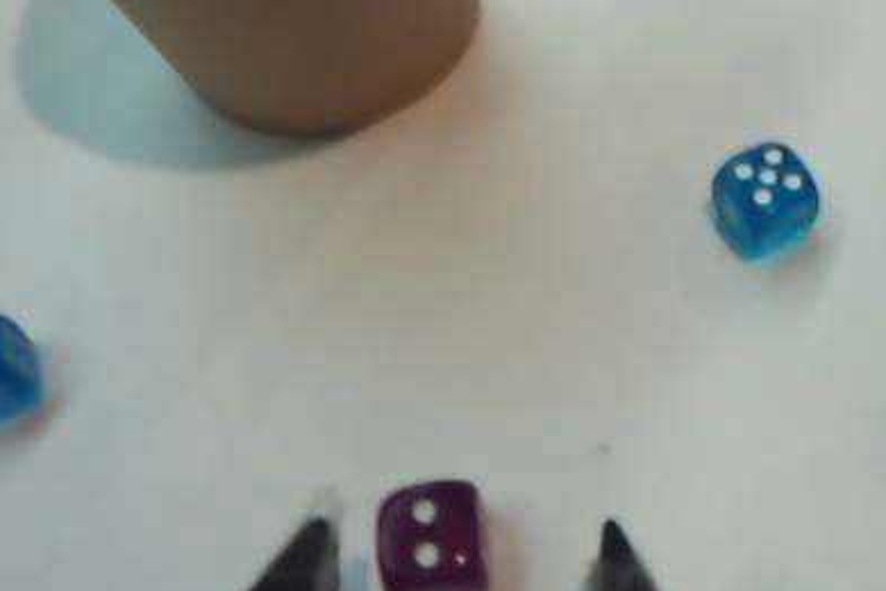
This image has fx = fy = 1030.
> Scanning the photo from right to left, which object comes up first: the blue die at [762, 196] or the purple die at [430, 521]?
the blue die
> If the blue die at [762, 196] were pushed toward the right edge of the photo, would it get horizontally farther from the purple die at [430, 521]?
yes
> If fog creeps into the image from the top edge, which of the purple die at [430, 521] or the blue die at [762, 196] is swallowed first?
the blue die
